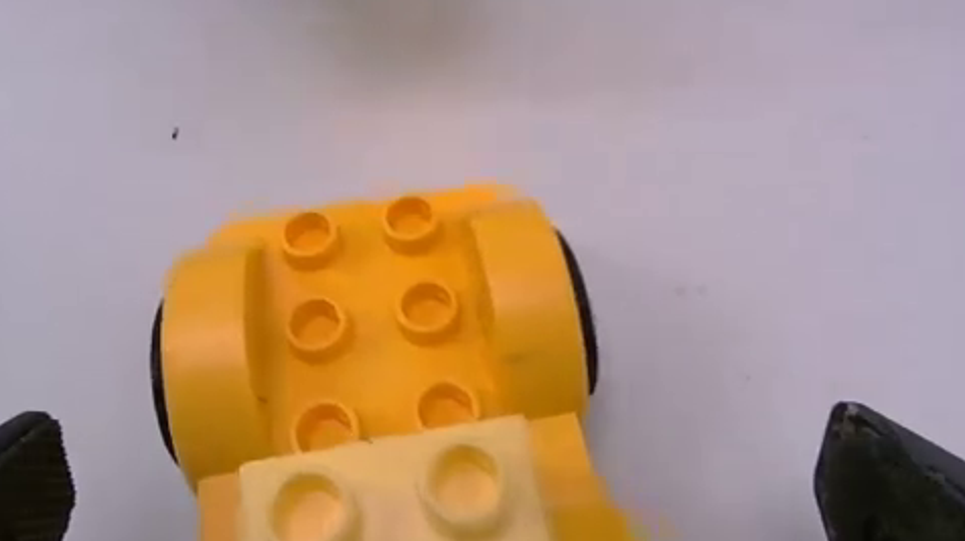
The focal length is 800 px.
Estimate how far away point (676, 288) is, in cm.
14.1
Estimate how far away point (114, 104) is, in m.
0.178
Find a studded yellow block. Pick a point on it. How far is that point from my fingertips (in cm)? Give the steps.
Where the fingertips would meet: at (439, 452), depth ≈ 9.5 cm
Studded yellow block: at (343, 323), depth ≈ 11.3 cm
Forward = object depth - fingertip depth = 11.3 - 9.5 = 1.8 cm
Right of the fingertips ≈ -1.3 cm
Down from the fingertips ≈ -1.2 cm
Distance = sqrt(forward^2 + right^2 + down^2) = sqrt(1.8^2 + (-1.3)^2 + (-1.2)^2) = 2.5 cm
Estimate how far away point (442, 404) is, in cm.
10.8
